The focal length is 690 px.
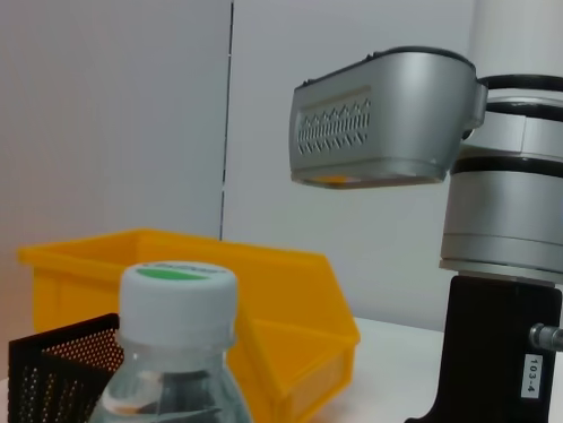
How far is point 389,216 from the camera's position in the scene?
83.2cm

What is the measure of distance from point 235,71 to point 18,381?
24.11 inches

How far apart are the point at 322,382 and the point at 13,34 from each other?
1.183 ft

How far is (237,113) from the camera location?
88.6 centimetres

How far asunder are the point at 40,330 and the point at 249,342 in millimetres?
177

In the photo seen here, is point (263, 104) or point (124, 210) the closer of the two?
point (124, 210)

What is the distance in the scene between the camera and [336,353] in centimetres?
50.5

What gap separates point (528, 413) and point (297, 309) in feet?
0.96

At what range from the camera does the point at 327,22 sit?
83.5cm

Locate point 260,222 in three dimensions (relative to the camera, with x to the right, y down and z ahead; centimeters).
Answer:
(-2.7, 1.4, 89.0)

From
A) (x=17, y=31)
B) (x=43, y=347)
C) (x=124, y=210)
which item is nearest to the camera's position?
(x=43, y=347)

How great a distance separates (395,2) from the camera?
80.5cm

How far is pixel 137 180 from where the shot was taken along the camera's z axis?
2.362 feet

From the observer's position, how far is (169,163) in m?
0.77

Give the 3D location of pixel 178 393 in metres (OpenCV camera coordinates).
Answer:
(-0.028, 0.049, 0.184)

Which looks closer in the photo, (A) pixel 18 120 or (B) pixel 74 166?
(A) pixel 18 120

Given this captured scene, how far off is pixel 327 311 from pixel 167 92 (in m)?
0.34

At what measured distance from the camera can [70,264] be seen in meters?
0.48

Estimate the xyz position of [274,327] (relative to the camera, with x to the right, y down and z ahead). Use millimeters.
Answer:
(-6, 94, 558)

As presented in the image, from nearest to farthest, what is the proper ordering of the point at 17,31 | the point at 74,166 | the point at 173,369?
the point at 173,369 < the point at 17,31 < the point at 74,166

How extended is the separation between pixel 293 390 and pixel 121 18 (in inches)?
16.35

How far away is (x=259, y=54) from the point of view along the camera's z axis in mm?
868

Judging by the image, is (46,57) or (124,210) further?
(124,210)
